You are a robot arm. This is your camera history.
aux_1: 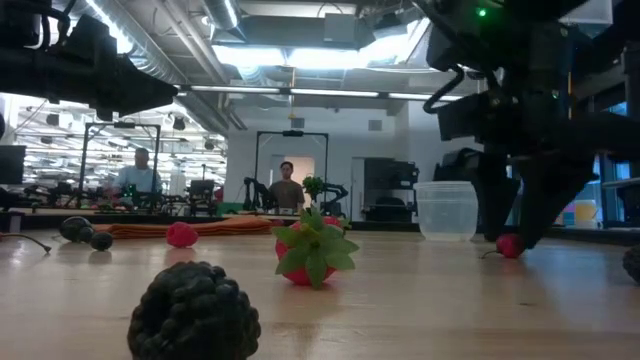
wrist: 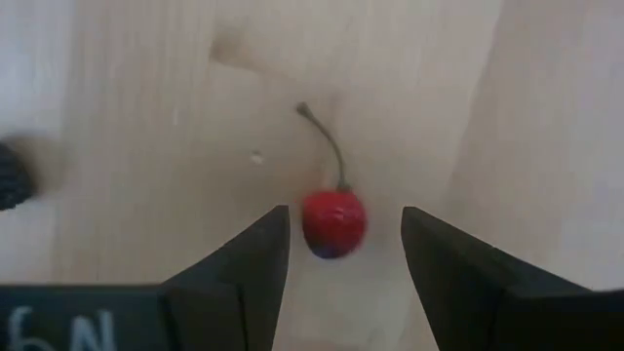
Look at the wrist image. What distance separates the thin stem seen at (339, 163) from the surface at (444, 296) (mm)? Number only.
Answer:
55
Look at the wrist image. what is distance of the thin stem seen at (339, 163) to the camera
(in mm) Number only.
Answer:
114
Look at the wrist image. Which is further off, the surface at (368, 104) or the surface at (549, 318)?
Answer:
surface at (368, 104)
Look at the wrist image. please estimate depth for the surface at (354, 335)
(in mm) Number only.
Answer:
126
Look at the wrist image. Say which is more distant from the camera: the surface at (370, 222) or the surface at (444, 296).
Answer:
surface at (370, 222)
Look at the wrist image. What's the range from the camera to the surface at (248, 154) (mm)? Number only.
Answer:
112
